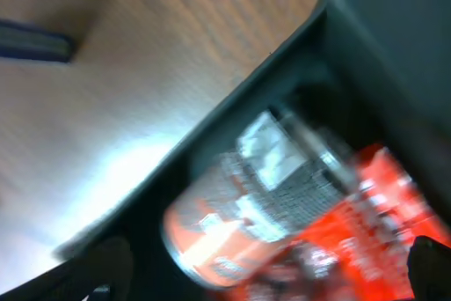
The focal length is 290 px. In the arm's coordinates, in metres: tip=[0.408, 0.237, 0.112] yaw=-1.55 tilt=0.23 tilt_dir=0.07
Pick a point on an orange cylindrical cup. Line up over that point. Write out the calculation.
Orange cylindrical cup: pixel (244, 209)
Going straight down, the gripper lands at: (269, 201)
Offset right in the image ~ -0.012 m
Offset up in the image ~ -0.005 m
Image right, in the arm's axes = (cos(yaw), sin(yaw)) = (cos(-1.55), sin(-1.55)) = (0.021, -1.000)
Image up, in the arm's axes = (-sin(yaw), cos(yaw)) = (1.000, 0.021)
Move = offset right * image right + offset up * image up = -0.012 * (0.021, -1.000) + (-0.005) * (1.000, 0.021) = (-0.005, 0.012) m
New position = tip + move = (0.408, 0.237) + (-0.005, 0.012) = (0.403, 0.249) m
Distance to move = sqrt((-0.005)**2 + 0.012**2) = 0.013 m
Lined up to begin with (within 0.02 m)? 0.013 < 0.02, so yes
